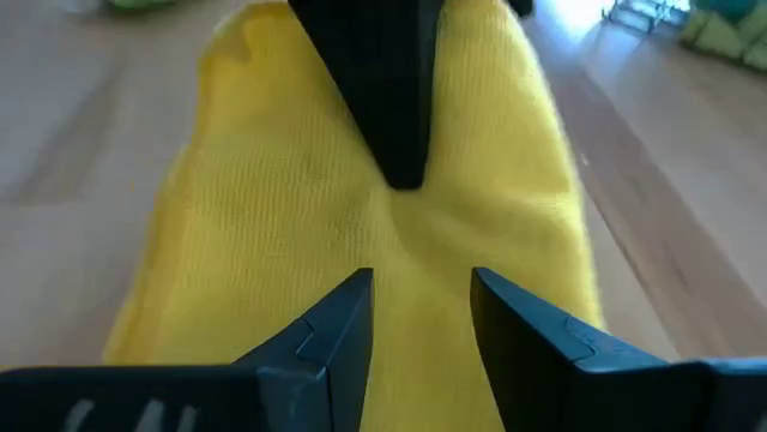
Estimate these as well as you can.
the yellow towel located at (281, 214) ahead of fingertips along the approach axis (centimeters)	3.3
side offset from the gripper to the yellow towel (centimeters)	4.9 to the left
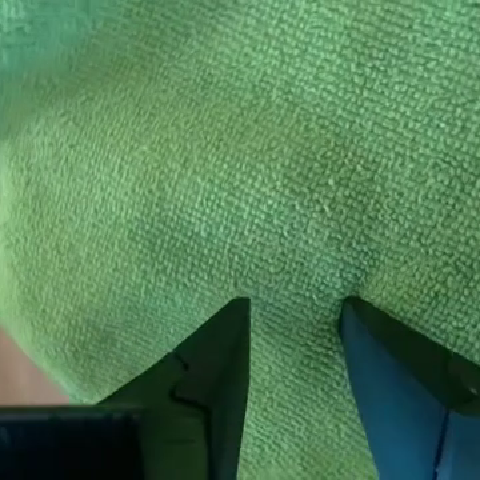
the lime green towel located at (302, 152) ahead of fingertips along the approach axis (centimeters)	0.7
